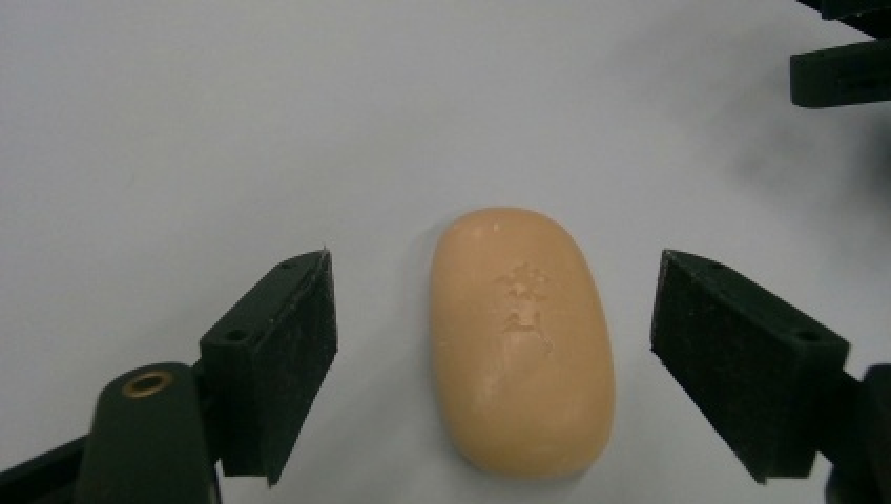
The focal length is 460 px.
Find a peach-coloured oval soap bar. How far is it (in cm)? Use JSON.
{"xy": [517, 324], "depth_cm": 13.6}
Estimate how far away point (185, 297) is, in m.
0.156
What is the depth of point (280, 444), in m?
0.073
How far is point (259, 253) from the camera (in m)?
0.168
